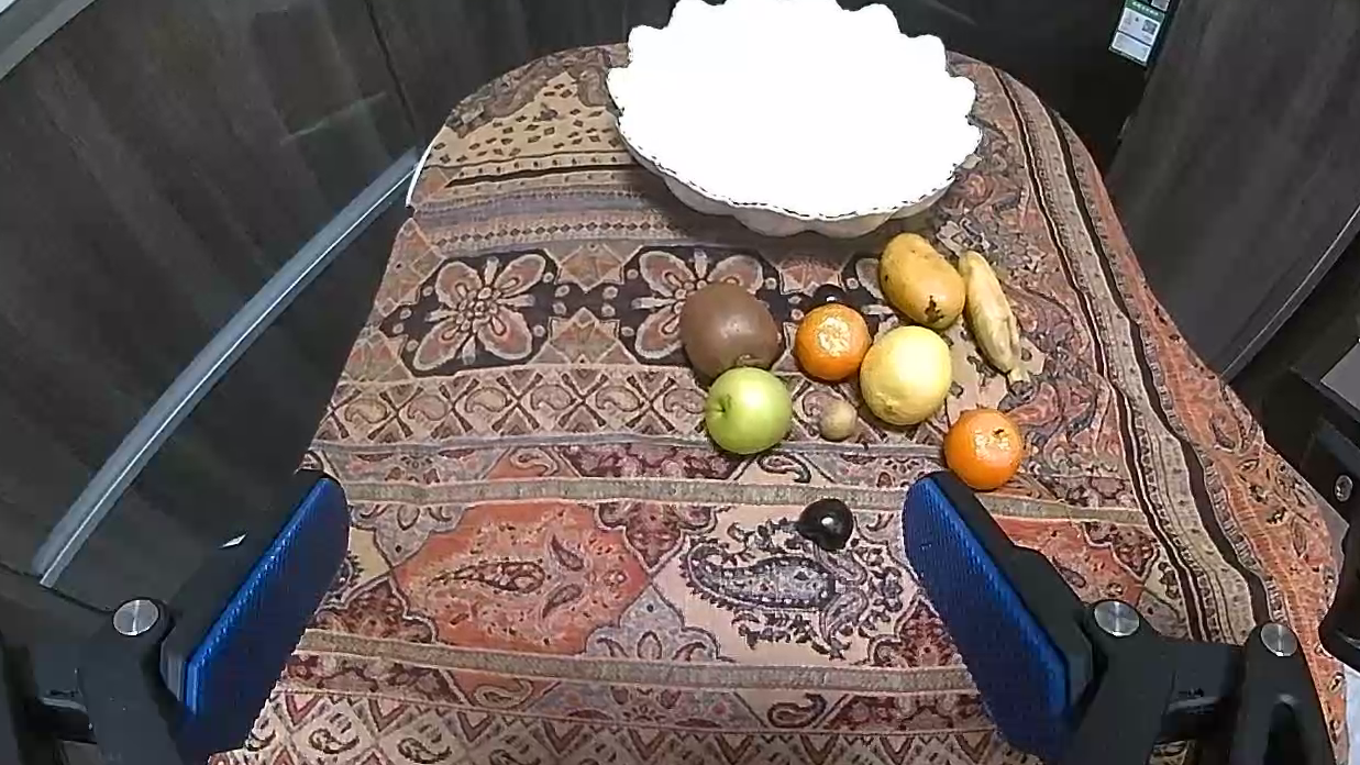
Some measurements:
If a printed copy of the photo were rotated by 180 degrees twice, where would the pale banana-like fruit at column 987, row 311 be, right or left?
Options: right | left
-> right
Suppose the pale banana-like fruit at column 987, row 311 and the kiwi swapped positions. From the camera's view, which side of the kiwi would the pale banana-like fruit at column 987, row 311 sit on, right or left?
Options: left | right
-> left
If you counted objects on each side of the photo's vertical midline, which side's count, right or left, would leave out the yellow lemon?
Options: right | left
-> left
